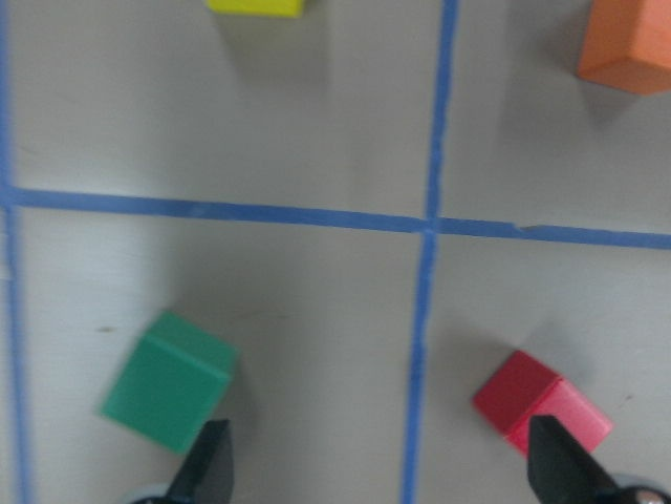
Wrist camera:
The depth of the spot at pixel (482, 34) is twenty-nine centimetres.
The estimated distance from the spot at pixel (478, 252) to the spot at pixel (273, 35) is eighteen centimetres.
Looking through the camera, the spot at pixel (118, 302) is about twenty-nine centimetres away.
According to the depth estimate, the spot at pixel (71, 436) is twenty-nine centimetres from the camera.
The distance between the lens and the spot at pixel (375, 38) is twenty-eight centimetres.
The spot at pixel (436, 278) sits thirty-one centimetres from the camera.
